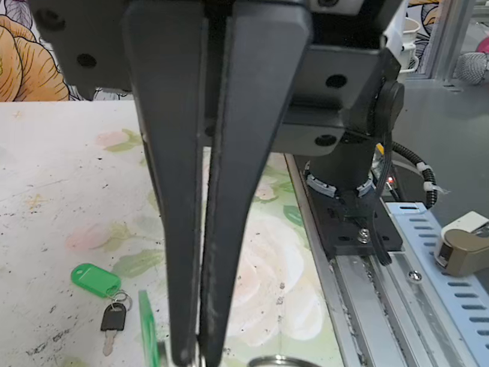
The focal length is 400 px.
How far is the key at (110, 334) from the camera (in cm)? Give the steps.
True size ≈ 4.0 cm
Edge pixels: (107, 355), (116, 302)
Apparent size = √((116 - 107)² + (355 - 302)²) = 54 px
Distance from the camera = focal length × true size / apparent size = 400 × 4.0 / 54 = 29.6 cm
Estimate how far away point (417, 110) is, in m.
0.592
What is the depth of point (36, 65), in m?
0.718
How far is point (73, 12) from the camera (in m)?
0.107
